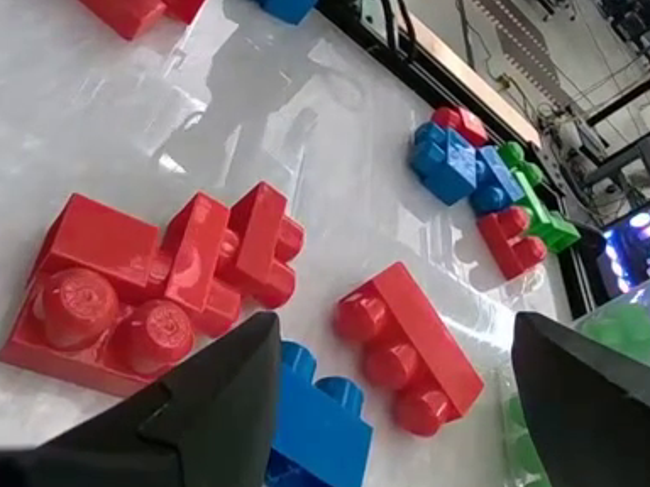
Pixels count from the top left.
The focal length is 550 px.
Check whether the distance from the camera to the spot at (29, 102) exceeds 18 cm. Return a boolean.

True

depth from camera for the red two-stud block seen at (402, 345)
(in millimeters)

About 315 mm

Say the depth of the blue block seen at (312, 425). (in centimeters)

About 24.1 cm

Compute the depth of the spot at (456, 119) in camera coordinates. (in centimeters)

About 54.1 cm

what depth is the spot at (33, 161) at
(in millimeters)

About 257 mm

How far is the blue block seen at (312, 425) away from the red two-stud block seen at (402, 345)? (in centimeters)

About 9.2 cm

